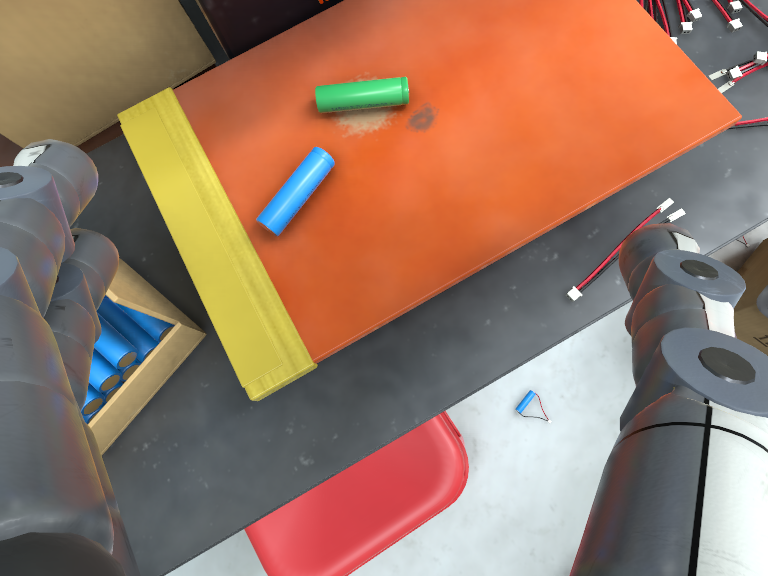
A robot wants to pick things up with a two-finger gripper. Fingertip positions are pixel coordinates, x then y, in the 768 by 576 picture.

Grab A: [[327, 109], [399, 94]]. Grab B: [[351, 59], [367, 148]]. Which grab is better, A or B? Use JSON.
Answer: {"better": "B", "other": "too_narrow"}

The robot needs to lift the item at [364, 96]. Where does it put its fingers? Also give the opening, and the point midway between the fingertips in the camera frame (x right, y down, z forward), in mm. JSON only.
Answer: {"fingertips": [[361, 76], [365, 128]], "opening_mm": 33, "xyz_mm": [-11, -102, 268]}

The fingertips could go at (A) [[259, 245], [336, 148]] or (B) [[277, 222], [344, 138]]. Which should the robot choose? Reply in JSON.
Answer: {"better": "A", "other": "finger_hits_object"}

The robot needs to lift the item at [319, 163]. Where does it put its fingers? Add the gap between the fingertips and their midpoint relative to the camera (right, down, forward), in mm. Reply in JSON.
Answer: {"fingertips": [[273, 178], [325, 213]], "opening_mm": 36, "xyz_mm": [-45, -48, 257]}

